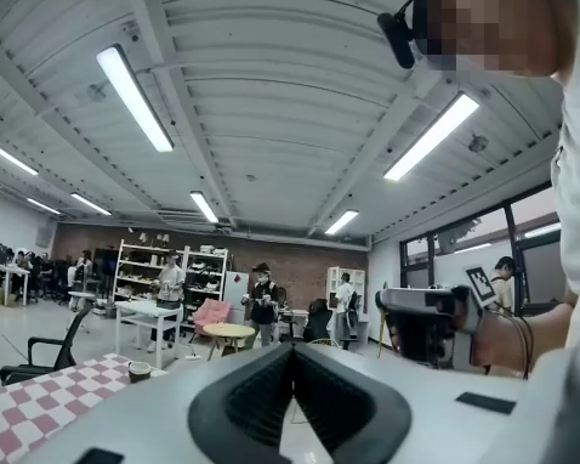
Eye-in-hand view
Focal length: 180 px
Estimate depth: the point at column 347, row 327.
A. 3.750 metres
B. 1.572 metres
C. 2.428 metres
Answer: A
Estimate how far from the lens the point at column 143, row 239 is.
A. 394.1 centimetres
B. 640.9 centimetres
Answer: A
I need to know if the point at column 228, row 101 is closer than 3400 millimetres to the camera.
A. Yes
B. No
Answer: A
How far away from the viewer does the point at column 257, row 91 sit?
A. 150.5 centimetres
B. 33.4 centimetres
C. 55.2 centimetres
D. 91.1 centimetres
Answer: A
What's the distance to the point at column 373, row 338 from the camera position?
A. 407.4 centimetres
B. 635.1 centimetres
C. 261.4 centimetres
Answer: A
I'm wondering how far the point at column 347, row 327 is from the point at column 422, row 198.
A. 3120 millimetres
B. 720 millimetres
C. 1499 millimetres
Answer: A
